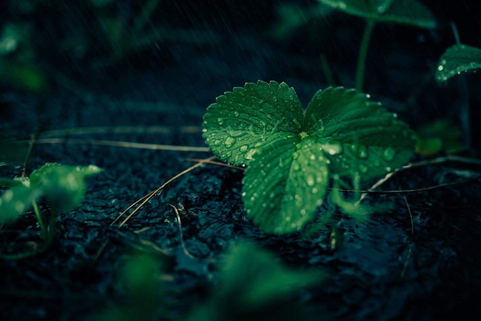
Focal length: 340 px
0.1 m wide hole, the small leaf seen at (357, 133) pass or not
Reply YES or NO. YES
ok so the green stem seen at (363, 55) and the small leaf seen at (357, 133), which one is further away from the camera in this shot The green stem is further.
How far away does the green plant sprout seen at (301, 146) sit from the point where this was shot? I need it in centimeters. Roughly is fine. Close to 13 cm.
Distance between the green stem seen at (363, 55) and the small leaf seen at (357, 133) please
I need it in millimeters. Somewhere around 83 mm.
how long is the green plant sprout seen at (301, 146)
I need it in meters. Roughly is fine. Looks like 0.07 m.
